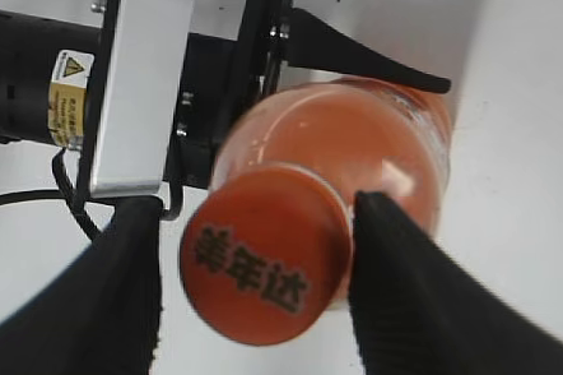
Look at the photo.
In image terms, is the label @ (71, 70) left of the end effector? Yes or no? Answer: yes
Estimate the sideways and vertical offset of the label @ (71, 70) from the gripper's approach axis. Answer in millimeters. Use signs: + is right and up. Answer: (-87, -35)
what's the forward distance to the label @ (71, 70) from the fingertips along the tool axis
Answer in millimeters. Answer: 192
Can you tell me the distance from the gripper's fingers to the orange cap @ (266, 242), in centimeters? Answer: 1.2
